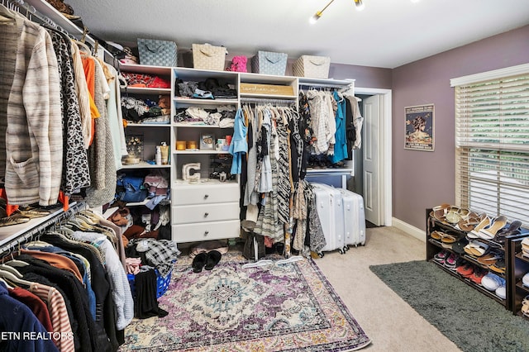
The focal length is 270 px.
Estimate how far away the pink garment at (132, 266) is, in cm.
210.5
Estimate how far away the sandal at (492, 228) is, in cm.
227.0
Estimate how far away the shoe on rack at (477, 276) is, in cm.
237.5
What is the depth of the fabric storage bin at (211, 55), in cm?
280.9
